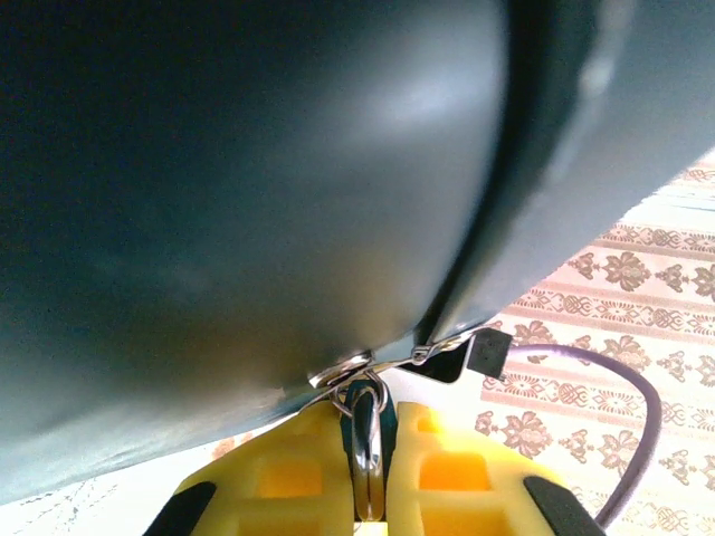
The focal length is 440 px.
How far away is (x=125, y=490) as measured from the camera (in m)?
0.195

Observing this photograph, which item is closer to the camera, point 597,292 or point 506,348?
point 506,348

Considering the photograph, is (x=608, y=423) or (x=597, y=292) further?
(x=597, y=292)

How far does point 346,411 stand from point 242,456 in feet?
0.064

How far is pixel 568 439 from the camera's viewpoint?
0.631 m

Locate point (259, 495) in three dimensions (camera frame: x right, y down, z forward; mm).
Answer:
(-15, 33, 63)

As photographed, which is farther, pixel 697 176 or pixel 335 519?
pixel 697 176

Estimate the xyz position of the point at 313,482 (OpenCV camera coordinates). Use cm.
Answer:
(-0.8, 3.4, 6.9)

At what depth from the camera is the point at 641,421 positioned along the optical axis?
24.80 inches

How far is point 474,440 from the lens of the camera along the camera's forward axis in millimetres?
74

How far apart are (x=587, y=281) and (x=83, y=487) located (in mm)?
723

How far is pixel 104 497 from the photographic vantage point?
18.1cm

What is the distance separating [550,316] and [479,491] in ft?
2.289

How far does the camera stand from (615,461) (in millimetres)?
616

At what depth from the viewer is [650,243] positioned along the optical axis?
0.718m

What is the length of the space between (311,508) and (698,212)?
86.1cm

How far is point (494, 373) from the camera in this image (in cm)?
20.6
